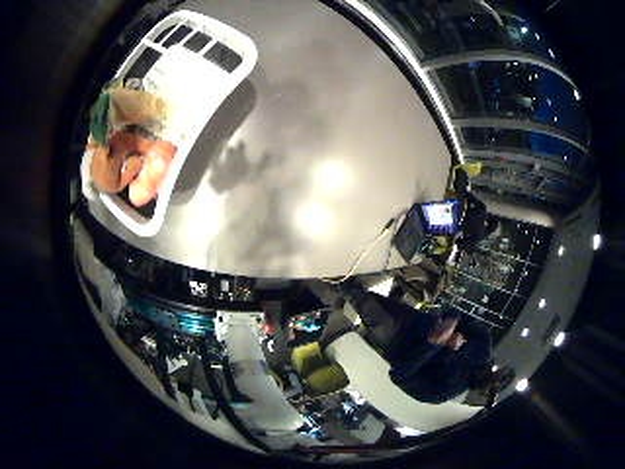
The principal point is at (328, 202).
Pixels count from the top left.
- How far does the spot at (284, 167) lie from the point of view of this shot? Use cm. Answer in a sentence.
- The camera sees the spot at (284, 167) at a depth of 35.0 cm.
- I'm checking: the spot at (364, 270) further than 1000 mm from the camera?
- No.
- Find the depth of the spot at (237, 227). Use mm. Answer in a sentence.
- The estimated depth of the spot at (237, 227) from the camera is 314 mm.
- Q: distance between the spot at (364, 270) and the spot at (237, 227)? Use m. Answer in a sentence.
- The segment joining the spot at (364, 270) and the spot at (237, 227) has a length of 0.545 m.
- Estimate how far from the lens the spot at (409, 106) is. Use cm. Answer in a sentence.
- The estimated depth of the spot at (409, 106) from the camera is 57.0 cm.
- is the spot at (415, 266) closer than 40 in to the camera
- No.
